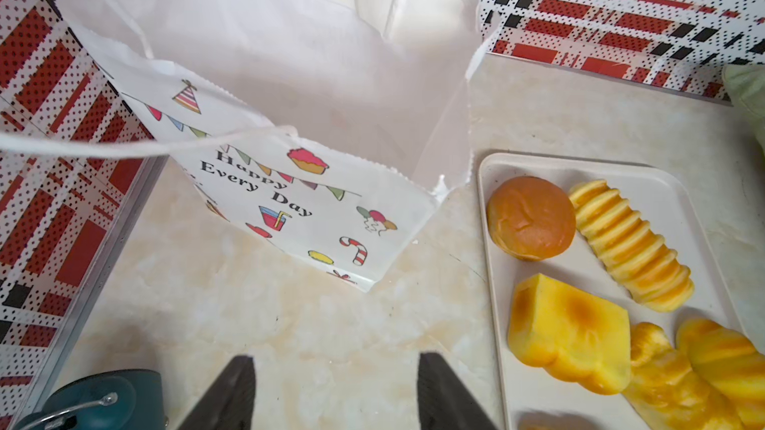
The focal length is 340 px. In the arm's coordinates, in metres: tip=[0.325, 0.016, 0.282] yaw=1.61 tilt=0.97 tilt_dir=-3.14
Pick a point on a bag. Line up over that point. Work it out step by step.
Bag: pixel (266, 14)
Spot straight below the gripper: (318, 374)
Offset right in the image ~ -0.050 m
Offset up in the image ~ 0.245 m
Image right, in the arm's axes = (cos(yaw), sin(yaw)) = (cos(1.61), sin(1.61)) = (-0.039, 0.999)
Image up, in the arm's axes = (-sin(yaw), cos(yaw)) = (-0.999, -0.039)
Move = offset right * image right + offset up * image up = -0.050 * (-0.039, 0.999) + 0.245 * (-0.999, -0.039) = (-0.243, -0.060) m
Goal = tip + move = (0.325, 0.016) + (-0.243, -0.060) = (0.082, -0.044) m
Length of the move = sqrt((-0.243)**2 + (-0.060)**2) = 0.250 m
Lined up already (within 0.02 m)? 0.250 >= 0.02, so no
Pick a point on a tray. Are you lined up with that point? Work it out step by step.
Tray: pixel (541, 400)
Spot straight below the gripper: (318, 374)
Offset right in the image ~ 0.220 m
Offset up in the image ~ -0.021 m
Image right, in the arm's axes = (cos(yaw), sin(yaw)) = (cos(1.61), sin(1.61)) = (-0.039, 0.999)
Image up, in the arm's axes = (-sin(yaw), cos(yaw)) = (-0.999, -0.039)
Move = offset right * image right + offset up * image up = 0.220 * (-0.039, 0.999) + (-0.021) * (-0.999, -0.039) = (0.012, 0.221) m
Goal = tip + move = (0.325, 0.016) + (0.012, 0.221) = (0.337, 0.237) m
Length of the move = sqrt(0.012**2 + 0.221**2) = 0.221 m
Lined up (within 0.02 m)? 0.221 >= 0.02, so no
